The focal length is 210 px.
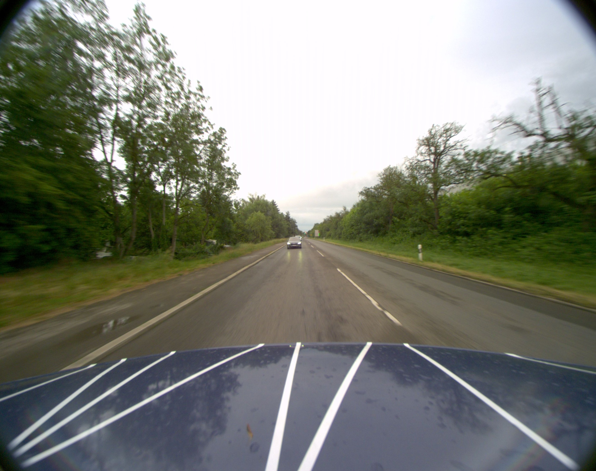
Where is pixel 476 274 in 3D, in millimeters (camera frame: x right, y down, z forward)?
(7698, 1561, 9068)

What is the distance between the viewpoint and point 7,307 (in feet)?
13.9

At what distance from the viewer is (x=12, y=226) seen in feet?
19.3

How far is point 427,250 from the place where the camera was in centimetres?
1670

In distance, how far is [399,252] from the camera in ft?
56.4

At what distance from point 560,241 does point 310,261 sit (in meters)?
11.4

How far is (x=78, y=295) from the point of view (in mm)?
5349

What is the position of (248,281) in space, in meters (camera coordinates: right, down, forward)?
(-1.94, 1.64, 7.95)

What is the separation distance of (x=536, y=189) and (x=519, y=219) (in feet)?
8.29

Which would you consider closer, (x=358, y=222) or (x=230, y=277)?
(x=230, y=277)

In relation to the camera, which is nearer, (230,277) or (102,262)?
(230,277)

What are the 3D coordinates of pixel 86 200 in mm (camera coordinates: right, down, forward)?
(-7998, -1413, 7863)

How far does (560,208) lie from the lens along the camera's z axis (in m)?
11.3

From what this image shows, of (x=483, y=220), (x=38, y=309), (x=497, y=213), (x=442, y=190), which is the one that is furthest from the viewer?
(x=442, y=190)

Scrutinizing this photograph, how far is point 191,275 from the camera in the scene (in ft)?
28.3

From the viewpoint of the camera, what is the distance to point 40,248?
6805mm

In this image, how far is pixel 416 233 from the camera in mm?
22655

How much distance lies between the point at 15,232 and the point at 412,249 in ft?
72.5

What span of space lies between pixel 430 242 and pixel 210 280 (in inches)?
640

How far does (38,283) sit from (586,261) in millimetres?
17404

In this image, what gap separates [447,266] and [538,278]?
4.01 metres

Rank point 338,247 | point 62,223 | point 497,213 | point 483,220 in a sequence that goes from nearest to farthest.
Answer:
point 62,223
point 497,213
point 483,220
point 338,247

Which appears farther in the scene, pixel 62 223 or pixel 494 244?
pixel 494 244
